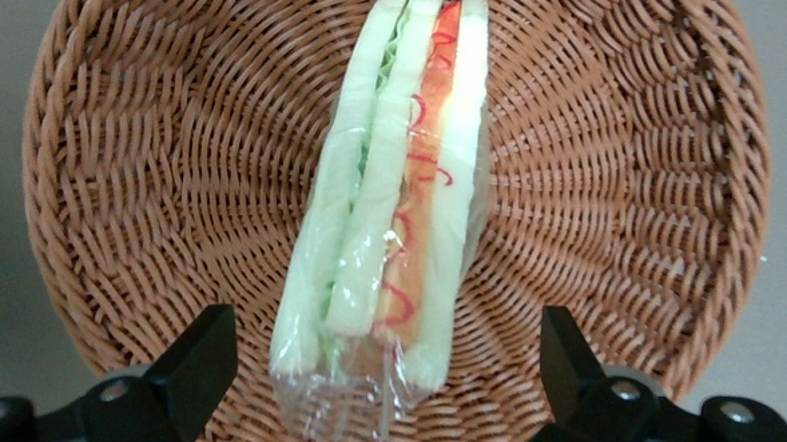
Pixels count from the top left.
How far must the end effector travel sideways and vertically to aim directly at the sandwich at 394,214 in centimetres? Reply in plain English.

About 0.2 centimetres right and 3.5 centimetres up.

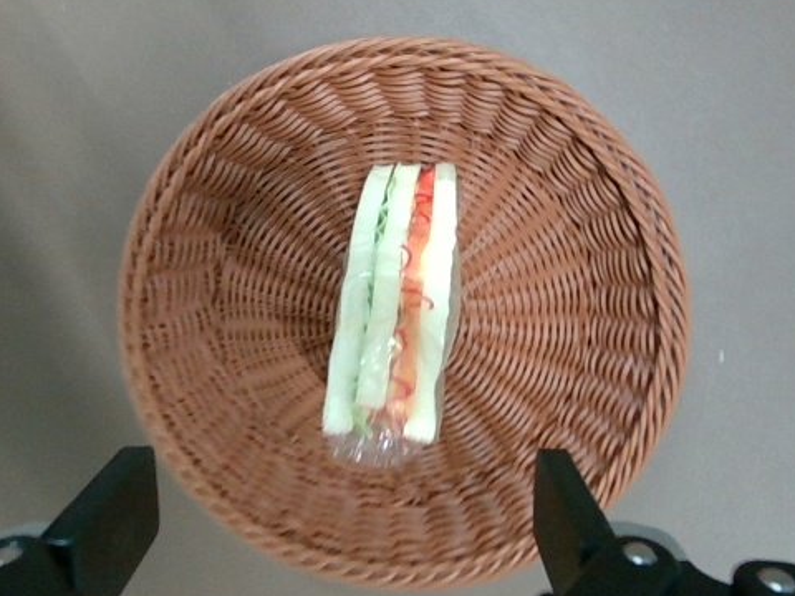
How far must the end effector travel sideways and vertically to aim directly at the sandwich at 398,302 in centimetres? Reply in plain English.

About 1.3 centimetres right and 1.0 centimetres up.

